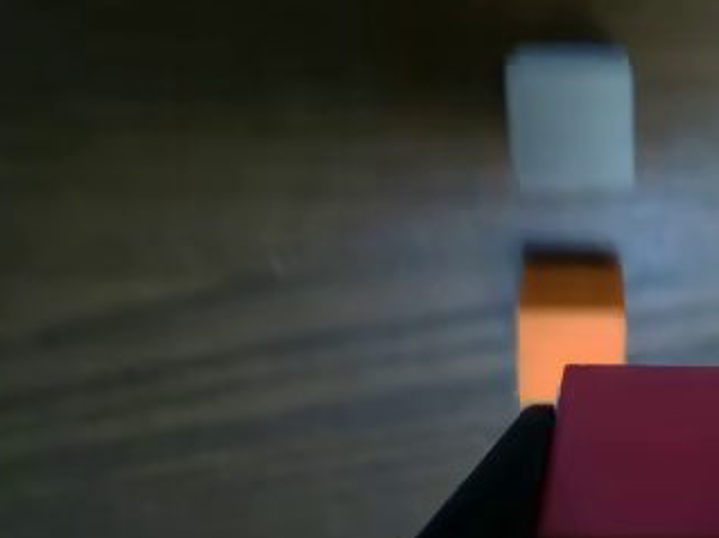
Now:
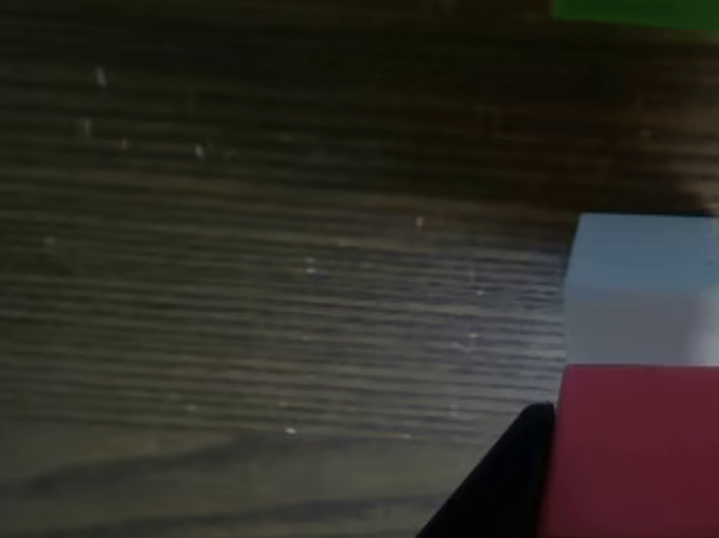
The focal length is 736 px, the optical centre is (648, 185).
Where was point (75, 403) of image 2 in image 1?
[81, 252]
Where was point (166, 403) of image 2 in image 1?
[164, 246]
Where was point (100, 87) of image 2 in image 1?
out of view
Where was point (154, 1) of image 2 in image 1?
out of view
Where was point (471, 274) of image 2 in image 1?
[429, 108]
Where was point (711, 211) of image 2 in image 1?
[618, 43]
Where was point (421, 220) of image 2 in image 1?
[387, 61]
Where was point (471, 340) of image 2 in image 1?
[430, 168]
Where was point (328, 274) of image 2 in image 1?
[309, 114]
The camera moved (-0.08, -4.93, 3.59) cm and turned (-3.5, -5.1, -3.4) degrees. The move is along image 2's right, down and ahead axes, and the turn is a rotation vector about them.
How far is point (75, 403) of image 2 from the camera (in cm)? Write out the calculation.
Match in image 1: (81, 252)
Lens distortion: too large to triangulate
Estimated depth ≈ 15.6 cm
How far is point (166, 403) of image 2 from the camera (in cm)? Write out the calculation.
Match in image 1: (164, 246)
Lens distortion: small
With the camera's turn undone = (164, 246) rotated by (3.5, 5.1, 3.4) degrees = (252, 174)
Shift in y = 174 - 403 = -229 px
Pixels from centre = 174 - 185 = -11 px
Depth = (focal length · move down - pixels from centre · move ahead) / shift = (736 · (-4.93) - (-11) · 3.59) / (-229) = (-3628.48 - (-39.49)) / (-229) = -3588.99 / (-229) = 15.7 cm
